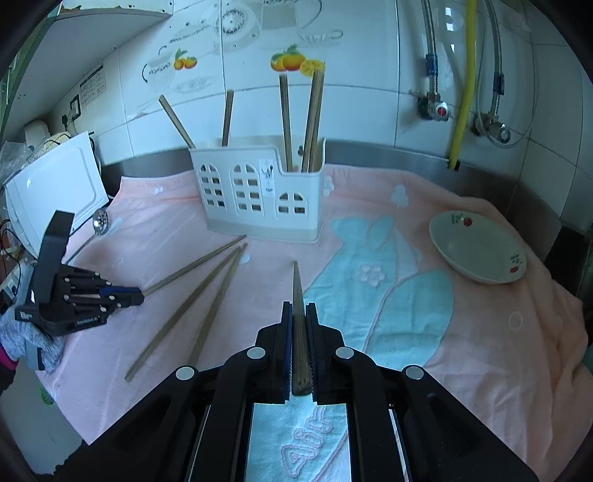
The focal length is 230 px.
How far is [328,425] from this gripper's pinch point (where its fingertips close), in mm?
108

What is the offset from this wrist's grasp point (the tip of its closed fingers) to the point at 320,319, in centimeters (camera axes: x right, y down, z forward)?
(2.5, 3.4, 10.1)

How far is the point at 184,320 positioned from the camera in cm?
22.7

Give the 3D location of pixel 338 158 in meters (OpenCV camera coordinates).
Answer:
(0.078, -0.169, 0.385)

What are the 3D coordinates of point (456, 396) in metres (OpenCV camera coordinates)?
(0.150, 0.135, 0.142)

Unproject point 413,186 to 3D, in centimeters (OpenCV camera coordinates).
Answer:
(21.6, -12.0, 36.5)

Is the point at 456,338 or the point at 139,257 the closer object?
the point at 456,338

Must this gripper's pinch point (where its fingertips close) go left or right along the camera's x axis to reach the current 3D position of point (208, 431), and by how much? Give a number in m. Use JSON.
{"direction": "left", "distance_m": 0.022}

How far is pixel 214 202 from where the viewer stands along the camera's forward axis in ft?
1.084

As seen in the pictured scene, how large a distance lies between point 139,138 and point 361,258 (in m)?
0.611

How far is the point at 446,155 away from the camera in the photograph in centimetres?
34.2

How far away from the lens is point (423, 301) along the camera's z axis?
236mm

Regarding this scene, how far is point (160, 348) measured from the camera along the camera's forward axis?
19.7 cm

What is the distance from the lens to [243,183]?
289 millimetres

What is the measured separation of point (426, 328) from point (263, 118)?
43.2 cm

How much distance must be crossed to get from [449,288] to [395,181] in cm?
21.9

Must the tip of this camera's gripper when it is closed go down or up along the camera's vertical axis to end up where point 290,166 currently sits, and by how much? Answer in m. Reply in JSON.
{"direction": "up", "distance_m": 0.139}

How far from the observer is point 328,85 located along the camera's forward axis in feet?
1.054

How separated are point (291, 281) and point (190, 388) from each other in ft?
0.728

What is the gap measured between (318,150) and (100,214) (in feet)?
1.618

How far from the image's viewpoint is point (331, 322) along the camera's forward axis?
0.739 feet

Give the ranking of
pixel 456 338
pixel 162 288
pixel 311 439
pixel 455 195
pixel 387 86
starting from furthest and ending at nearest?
pixel 455 195 > pixel 387 86 > pixel 162 288 > pixel 456 338 > pixel 311 439

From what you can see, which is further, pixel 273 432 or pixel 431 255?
pixel 431 255

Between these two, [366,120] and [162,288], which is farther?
[366,120]

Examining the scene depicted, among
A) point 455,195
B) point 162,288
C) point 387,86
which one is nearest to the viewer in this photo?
point 162,288

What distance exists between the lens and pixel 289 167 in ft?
0.862

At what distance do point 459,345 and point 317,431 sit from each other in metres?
0.168
